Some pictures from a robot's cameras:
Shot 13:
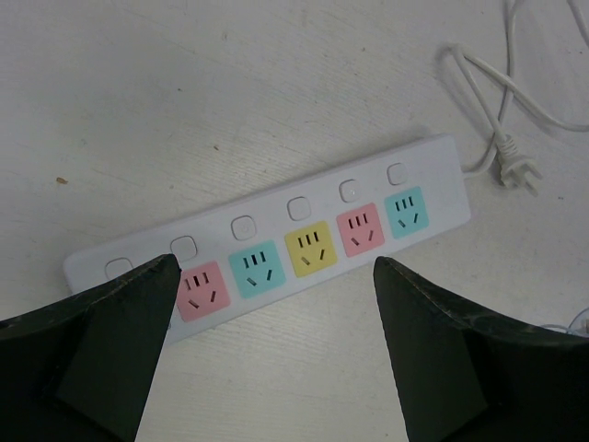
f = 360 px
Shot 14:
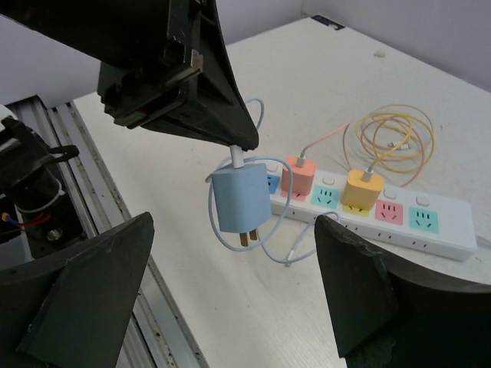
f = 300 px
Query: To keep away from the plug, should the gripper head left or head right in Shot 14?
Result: left
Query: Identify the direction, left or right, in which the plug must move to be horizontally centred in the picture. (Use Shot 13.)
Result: left
